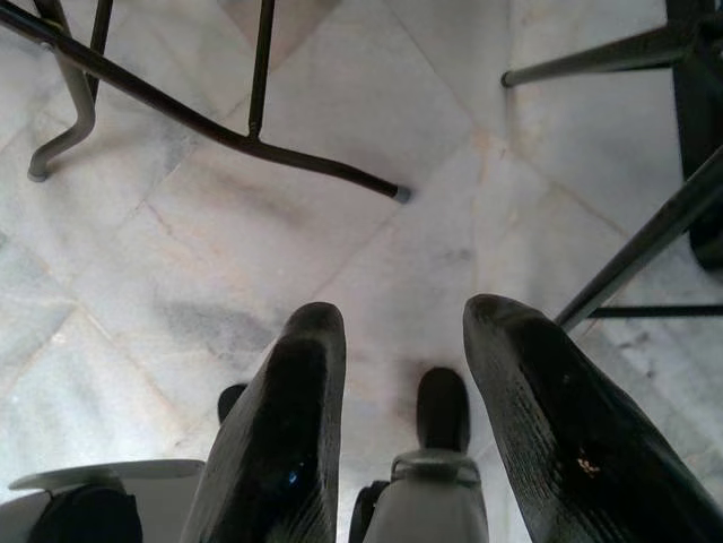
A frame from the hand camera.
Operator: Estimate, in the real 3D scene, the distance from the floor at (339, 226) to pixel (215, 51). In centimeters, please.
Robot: About 39.0 cm.
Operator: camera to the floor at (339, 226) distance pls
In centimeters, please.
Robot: About 69.9 cm.
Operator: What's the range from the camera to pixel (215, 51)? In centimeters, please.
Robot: About 78.5 cm.
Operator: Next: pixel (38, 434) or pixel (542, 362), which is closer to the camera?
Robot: Pixel (542, 362).
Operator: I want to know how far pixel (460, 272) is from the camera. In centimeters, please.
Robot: About 67.0 cm.
